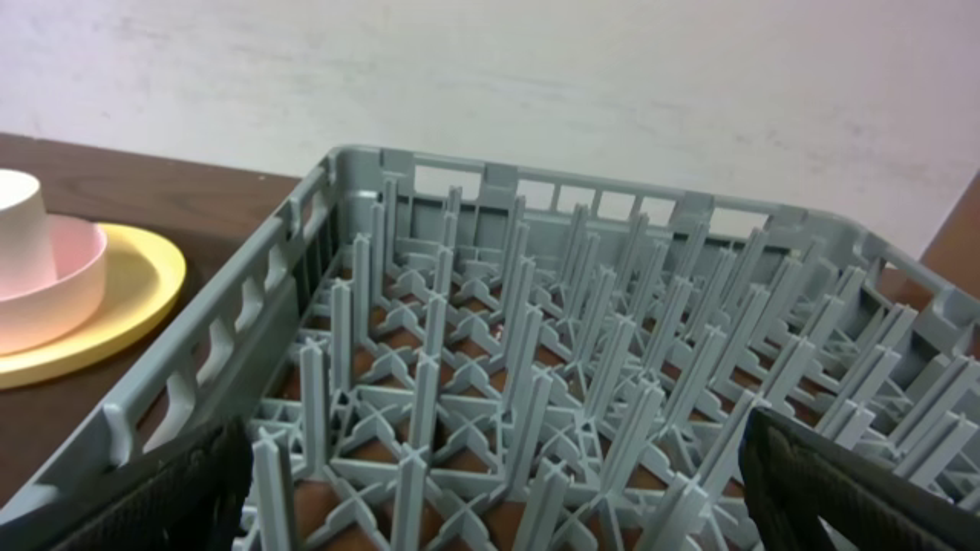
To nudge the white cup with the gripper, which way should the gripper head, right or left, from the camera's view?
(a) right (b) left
b
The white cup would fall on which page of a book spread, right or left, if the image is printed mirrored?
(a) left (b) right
b
